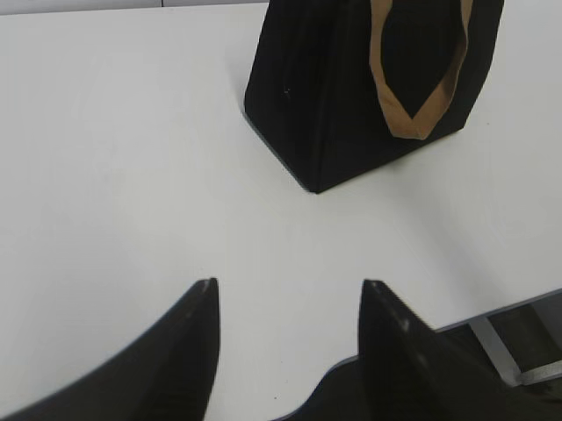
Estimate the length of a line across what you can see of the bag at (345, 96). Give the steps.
Actual size ≈ 26.5 cm
Endpoints: (245, 96), (477, 96)
Apparent size = 477 - 245 = 232 px
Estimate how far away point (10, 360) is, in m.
0.32
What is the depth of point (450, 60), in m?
0.44
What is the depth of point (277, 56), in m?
0.43
